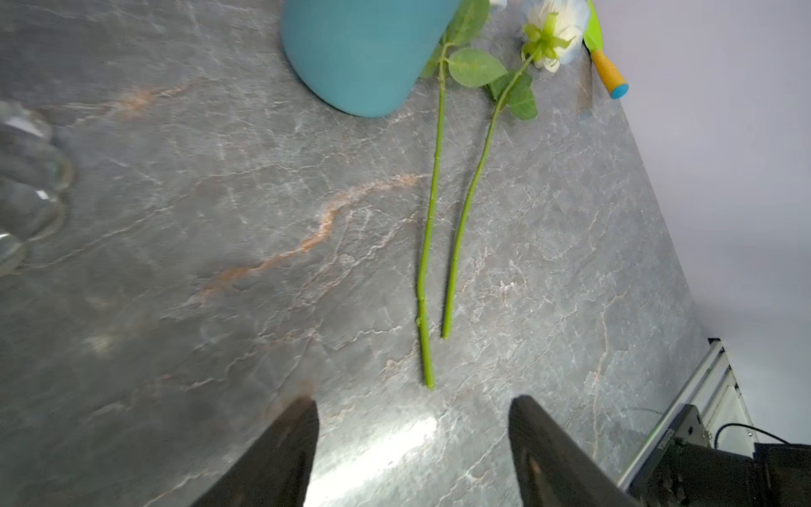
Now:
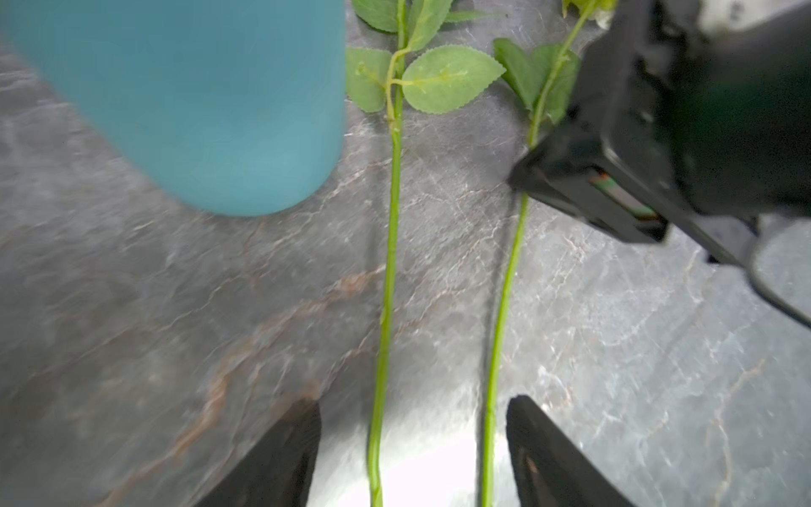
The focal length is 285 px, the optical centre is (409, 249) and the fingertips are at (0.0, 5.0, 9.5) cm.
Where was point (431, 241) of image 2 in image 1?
[451, 168]
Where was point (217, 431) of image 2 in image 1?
[327, 243]
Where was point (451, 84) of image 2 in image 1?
[476, 71]
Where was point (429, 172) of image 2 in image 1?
[450, 126]
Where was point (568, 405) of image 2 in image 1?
[524, 286]
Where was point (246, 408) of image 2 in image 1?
[344, 235]
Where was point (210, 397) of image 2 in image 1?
[322, 222]
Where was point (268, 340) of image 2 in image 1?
[357, 198]
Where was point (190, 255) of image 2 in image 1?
[310, 131]
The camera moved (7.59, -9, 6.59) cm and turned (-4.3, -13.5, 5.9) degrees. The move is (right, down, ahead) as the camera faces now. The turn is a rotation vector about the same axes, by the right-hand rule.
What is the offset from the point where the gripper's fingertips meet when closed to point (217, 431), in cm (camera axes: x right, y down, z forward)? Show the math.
Match in image 1: (327, 243)
Lens distortion: small
With the camera's turn undone = (327, 243) rotated by (4.3, 13.5, -5.9) degrees = (395, 227)
Disparity in y = 227 - 431 = -204 px
Pixels from centre = 227 - 249 = -22 px
Depth = (focal length * move down - pixels from centre * move ahead) / disparity = (285 * (-9) - (-22) * 6.59) / (-204) = (-2565 - (-144.98)) / (-204) = -2420.02 / (-204) = 11.9 cm
Right of the camera: about -8.0 cm
Down from the camera: about 7.1 cm
Offset = (right, down, depth) - fingertips = (-8.0, 7.1, 11.9) - (0.0, 5.0, 9.5) = (-8.0, 2.1, 2.4) cm
Between the fingers? no
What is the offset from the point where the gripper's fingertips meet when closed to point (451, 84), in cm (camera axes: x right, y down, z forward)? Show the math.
Match in image 1: (476, 71)
Lens distortion: small
With the camera's turn undone = (476, 71) rotated by (4.3, 13.5, -5.9) degrees = (535, 12)
Disparity in x = 535 - 451 = 84 px
Pixels from centre = 535 - 409 = 126 px
Depth = (focal length * move right - pixels from centre * move ahead) / disparity = (285 * 7.59 - 126 * 6.59) / 84 = (2163.15 - 830.34) / 84 = 1332.81 / 84 = 15.9 cm
Right of the camera: about 2.3 cm
Down from the camera: about -8.7 cm
Offset = (right, down, depth) - fingertips = (2.3, -8.7, 15.9) - (0.0, 5.0, 9.5) = (2.3, -13.7, 6.4) cm
Between the fingers? no
